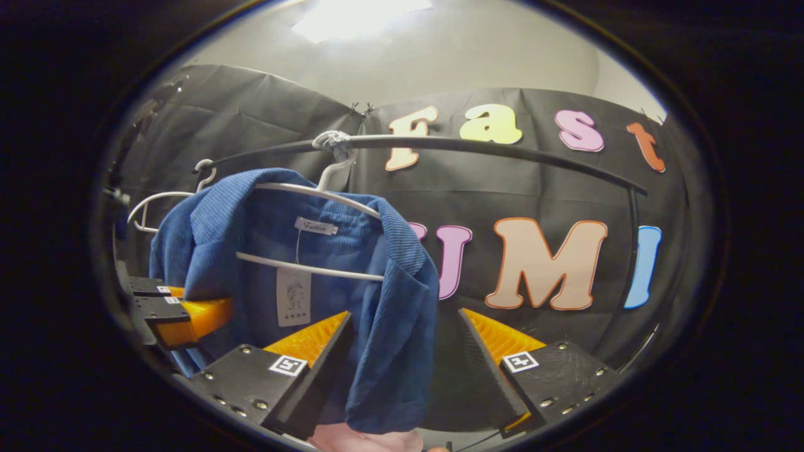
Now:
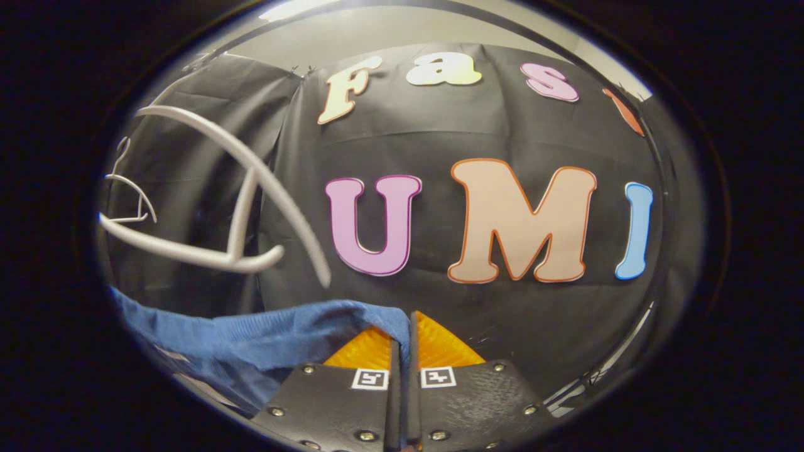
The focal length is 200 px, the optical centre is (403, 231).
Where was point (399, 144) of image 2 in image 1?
[456, 199]
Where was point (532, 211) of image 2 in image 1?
[552, 257]
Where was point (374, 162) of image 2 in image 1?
[435, 213]
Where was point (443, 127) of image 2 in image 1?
[490, 187]
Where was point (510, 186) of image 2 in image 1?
[536, 239]
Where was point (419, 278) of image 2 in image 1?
[464, 303]
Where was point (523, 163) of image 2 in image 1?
[549, 218]
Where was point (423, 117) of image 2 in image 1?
[475, 176]
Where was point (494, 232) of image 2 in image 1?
[522, 272]
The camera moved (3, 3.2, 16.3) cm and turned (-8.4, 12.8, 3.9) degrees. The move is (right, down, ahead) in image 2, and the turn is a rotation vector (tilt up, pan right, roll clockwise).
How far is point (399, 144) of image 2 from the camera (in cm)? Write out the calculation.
Same point in image 1: (456, 199)
Lens distortion: too large to triangulate
Estimated depth ~ 46.3 cm
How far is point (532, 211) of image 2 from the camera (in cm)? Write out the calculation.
Same point in image 1: (552, 257)
Lens distortion: too large to triangulate
Estimated depth ~ 35.1 cm
